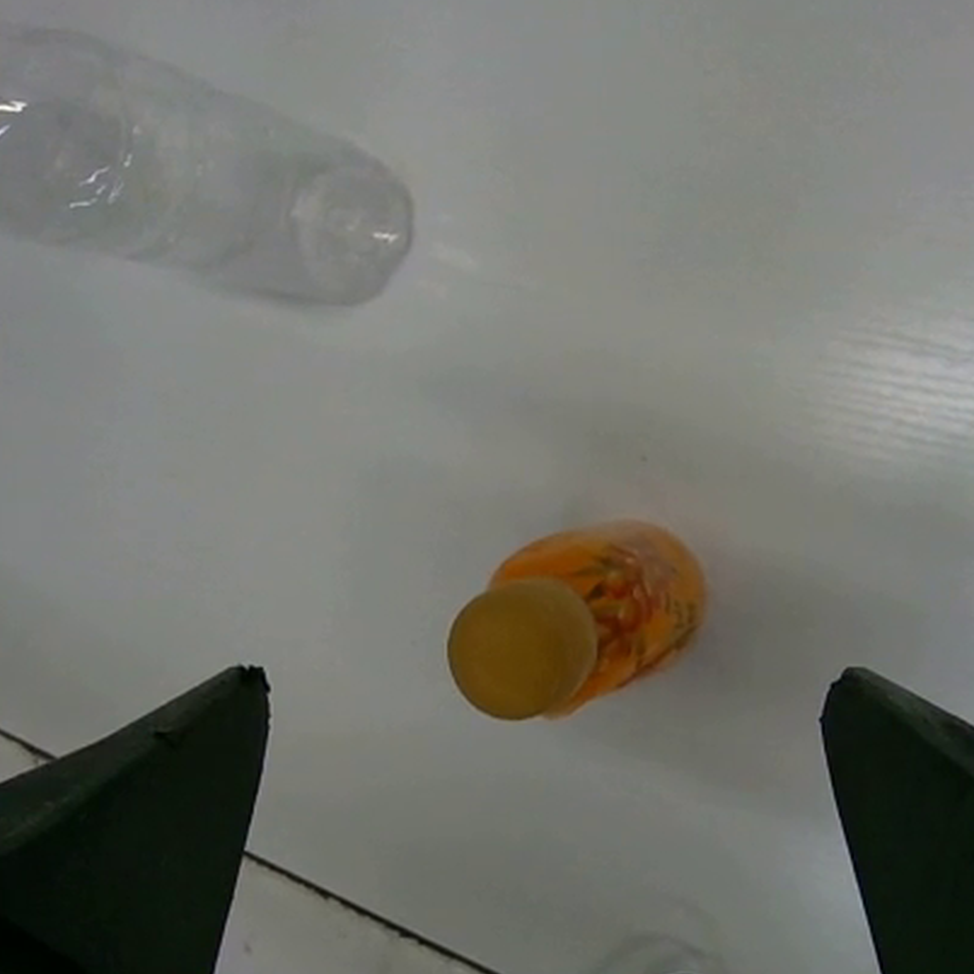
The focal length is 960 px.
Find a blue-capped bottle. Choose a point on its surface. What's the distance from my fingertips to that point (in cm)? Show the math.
Where the fingertips would meet: at (543, 691), depth ≈ 14.9 cm
Blue-capped bottle: at (85, 143), depth ≈ 27.1 cm
Forward = object depth − fingertip depth = 27.1 − 14.9 = 12.2 cm
Right of the fingertips ≈ -13.4 cm
Down from the fingertips ≈ -14.0 cm
Distance = √(forward² + right² + down²) = √(12.2² + (-13.4)² + (-14.0)²) = 22.9 cm
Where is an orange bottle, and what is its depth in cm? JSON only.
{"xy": [595, 607], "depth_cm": 29.4}
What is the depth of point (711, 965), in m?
0.384
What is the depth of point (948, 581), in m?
0.336
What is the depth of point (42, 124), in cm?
26.3
